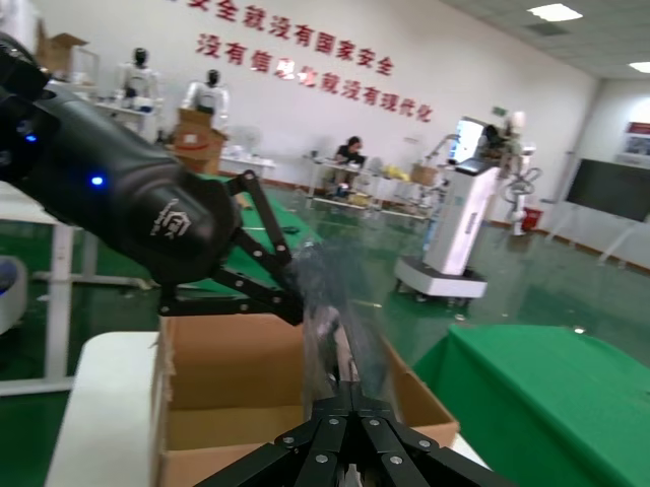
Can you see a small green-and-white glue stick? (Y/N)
N
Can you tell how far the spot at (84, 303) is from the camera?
2.09 metres
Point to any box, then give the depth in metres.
(235, 376), 0.58 metres
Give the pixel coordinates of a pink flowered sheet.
I don't see the pink flowered sheet anywhere in the frame.
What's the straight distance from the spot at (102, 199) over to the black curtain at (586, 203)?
I can't spot any black curtain.
